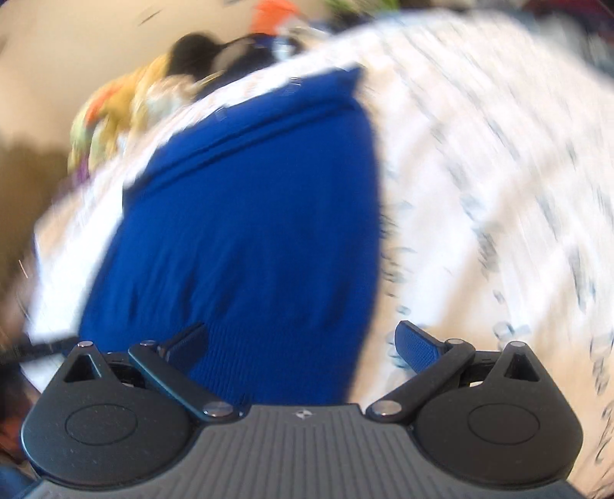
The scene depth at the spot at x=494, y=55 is 0.329 metres.
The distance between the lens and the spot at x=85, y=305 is 0.325 metres.
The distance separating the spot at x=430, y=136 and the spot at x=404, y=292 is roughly 0.174 metres.
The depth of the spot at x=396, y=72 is 0.380 metres.
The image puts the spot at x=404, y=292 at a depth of 0.172 metres.
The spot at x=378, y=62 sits 0.433 metres from the camera.
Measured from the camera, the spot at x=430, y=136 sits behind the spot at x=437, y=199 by 0.046 metres.
